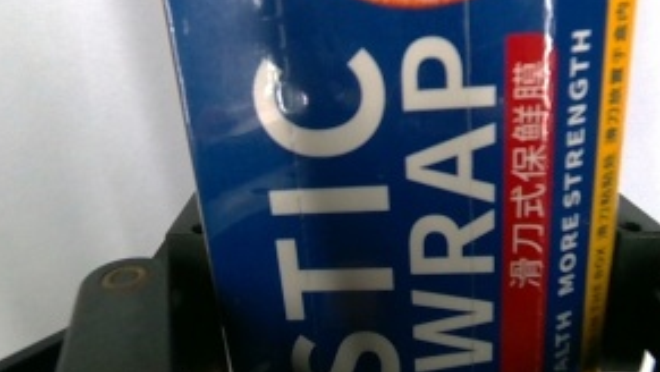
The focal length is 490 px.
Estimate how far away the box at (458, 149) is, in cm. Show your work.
Real size ≈ 5.3 cm
Opposite edges: (191, 149), (618, 149)
Apparent size = 618 − 191 = 427 px
Depth = focal length × real size ÷ apparent size = 490 × 5.3 ÷ 427 = 6.1 cm
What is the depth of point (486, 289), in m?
0.067
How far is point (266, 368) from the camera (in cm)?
7.1
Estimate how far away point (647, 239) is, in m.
0.073
